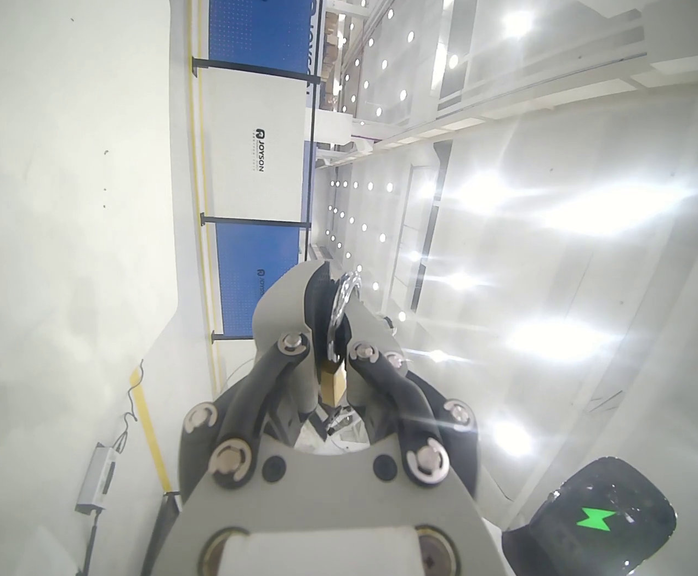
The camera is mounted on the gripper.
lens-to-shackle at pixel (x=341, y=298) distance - 0.11 m
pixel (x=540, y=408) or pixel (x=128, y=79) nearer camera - Pixel (x=128, y=79)
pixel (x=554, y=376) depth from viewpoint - 3.89 m
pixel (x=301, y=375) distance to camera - 0.09 m
